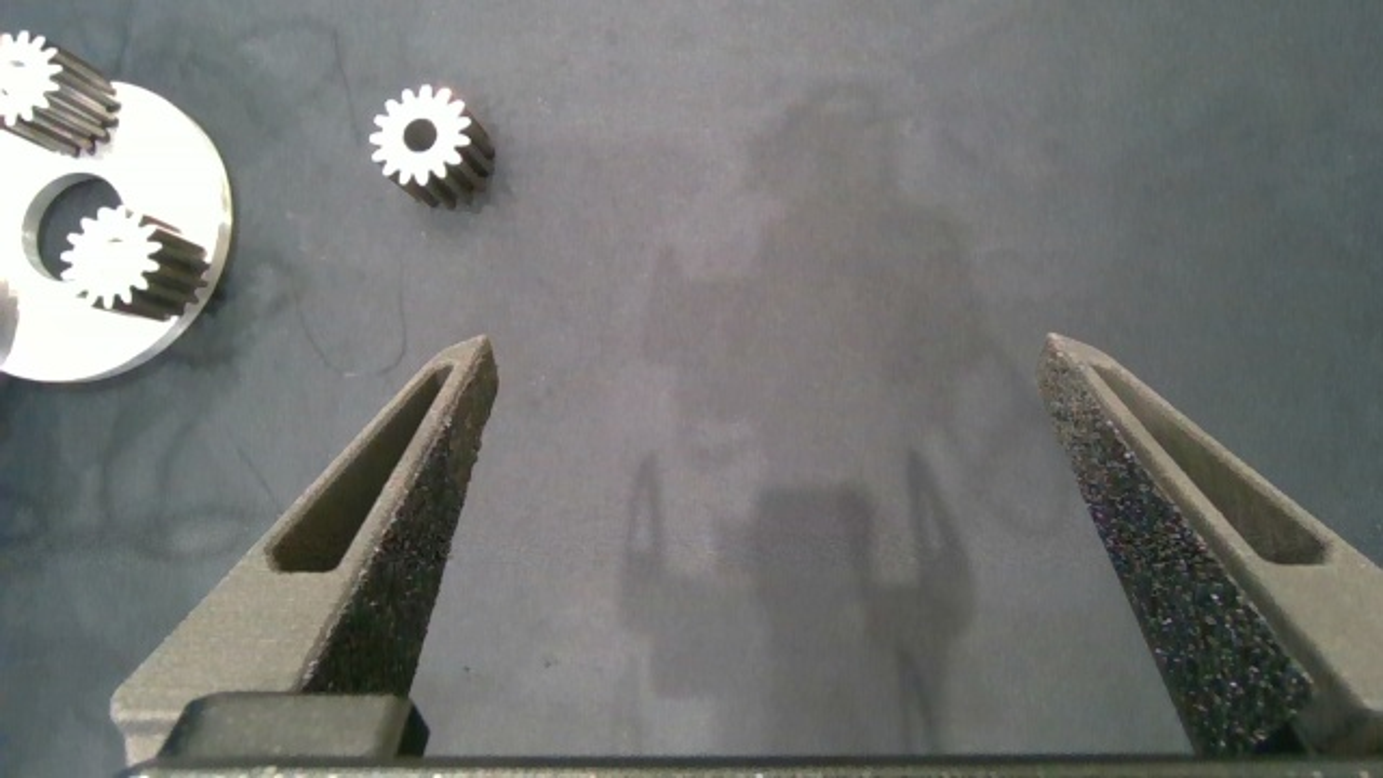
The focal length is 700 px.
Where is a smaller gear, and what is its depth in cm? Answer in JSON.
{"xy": [137, 266], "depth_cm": 27.8}
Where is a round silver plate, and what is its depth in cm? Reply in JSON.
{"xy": [78, 342], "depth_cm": 30.1}
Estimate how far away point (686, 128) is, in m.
0.296
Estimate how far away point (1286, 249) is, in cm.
26.6
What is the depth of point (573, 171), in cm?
29.9
